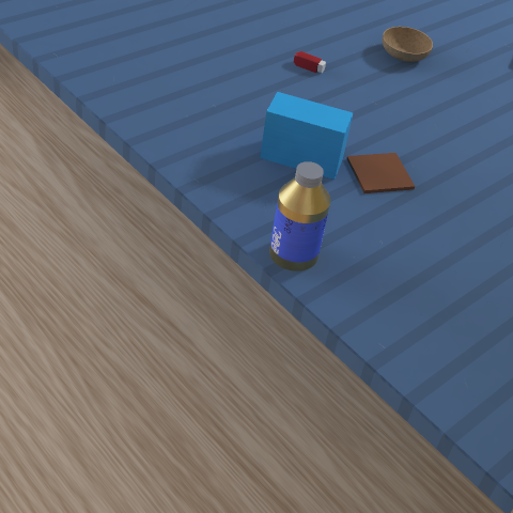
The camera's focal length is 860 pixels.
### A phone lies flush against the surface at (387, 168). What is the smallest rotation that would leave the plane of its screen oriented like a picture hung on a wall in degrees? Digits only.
90

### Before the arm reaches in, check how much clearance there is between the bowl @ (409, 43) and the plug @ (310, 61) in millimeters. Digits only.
114

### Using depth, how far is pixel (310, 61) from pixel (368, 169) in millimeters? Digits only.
248

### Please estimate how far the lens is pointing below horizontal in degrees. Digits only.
44

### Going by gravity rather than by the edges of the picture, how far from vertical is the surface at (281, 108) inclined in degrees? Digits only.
89

